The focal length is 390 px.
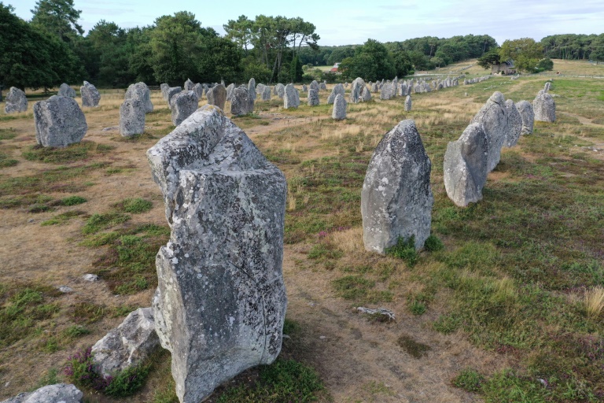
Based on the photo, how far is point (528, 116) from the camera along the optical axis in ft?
65.3

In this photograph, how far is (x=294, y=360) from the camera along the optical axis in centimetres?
526

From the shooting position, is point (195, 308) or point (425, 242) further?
point (425, 242)

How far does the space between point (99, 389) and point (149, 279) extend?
287 centimetres

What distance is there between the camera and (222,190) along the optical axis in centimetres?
414

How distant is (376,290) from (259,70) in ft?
174

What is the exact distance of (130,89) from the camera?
107ft

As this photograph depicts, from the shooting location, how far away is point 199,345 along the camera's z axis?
419 cm

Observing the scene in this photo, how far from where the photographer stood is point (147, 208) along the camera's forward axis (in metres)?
11.3

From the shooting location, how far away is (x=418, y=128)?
72.3 ft

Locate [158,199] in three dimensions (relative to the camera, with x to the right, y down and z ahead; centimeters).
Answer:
(-449, -6, 1211)

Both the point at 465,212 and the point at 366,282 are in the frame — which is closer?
the point at 366,282

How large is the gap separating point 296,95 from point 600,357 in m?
29.3

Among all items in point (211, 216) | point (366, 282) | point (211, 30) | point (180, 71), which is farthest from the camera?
point (211, 30)

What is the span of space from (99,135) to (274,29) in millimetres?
54592

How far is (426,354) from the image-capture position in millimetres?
5590

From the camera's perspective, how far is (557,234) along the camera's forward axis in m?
9.14

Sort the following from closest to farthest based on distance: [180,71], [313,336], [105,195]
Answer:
1. [313,336]
2. [105,195]
3. [180,71]

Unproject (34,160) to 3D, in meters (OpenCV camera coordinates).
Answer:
(-11.41, -1.76, 16.50)

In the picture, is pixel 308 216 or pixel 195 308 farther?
pixel 308 216

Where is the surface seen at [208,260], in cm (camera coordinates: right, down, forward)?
(-100, 63, 413)

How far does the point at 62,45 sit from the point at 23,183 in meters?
39.7

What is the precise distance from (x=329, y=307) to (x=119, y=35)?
78.1 meters
